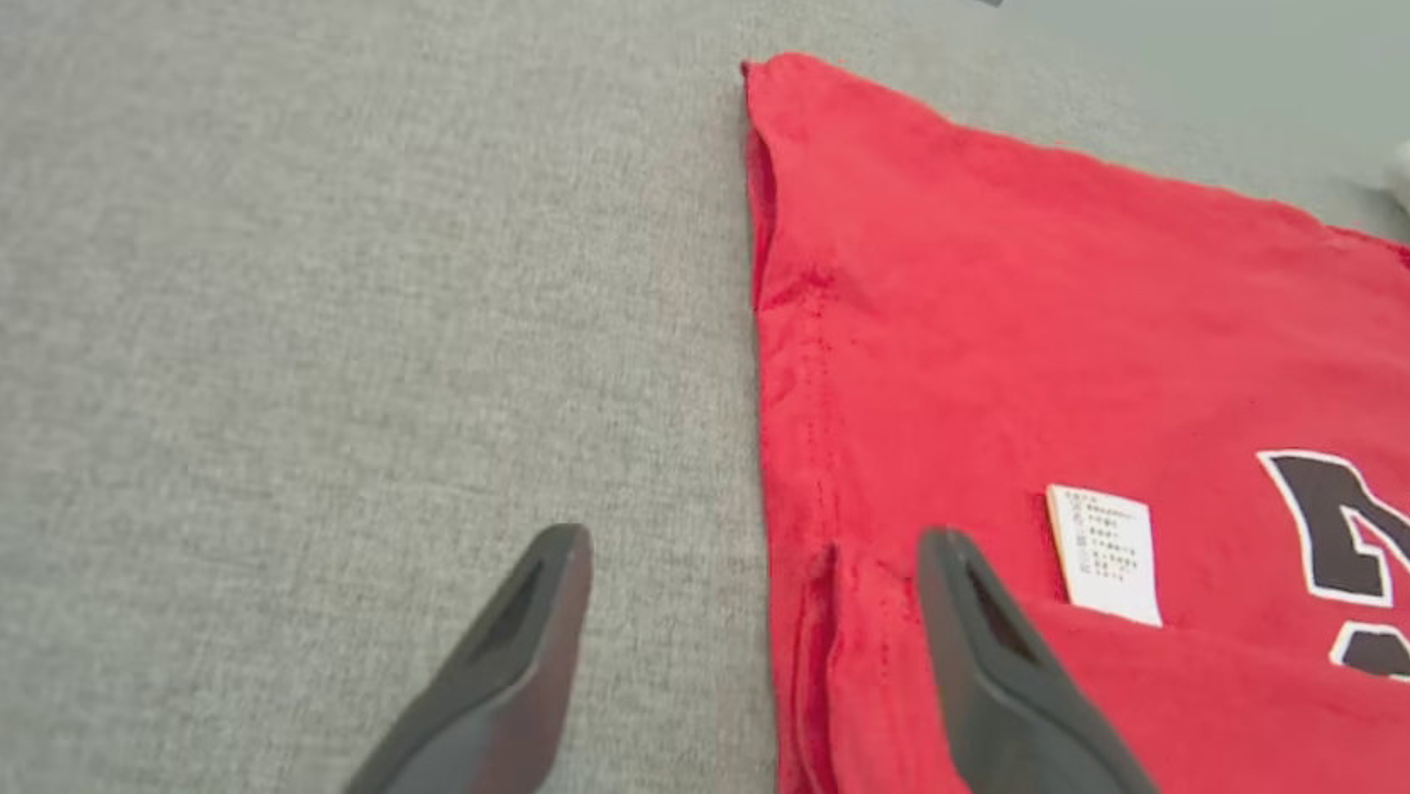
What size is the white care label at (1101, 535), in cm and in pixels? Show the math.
Real size ≈ 2.9 cm
Opposite edges: (1096, 491), (1110, 614)
Apparent size = √((1110 − 1096)² + (614 − 491)²) = 124 px
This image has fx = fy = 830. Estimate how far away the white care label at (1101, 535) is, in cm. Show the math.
Distance from the camera = focal length × real size / apparent size = 830 × 2.9 / 124 = 19.4 cm
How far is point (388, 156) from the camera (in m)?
0.195
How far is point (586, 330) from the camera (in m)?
0.184
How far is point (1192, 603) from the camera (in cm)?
18.7
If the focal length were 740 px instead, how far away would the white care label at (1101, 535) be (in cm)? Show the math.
Distance from the camera = focal length × real size / apparent size = 740 × 2.9 / 124 = 17.3 cm
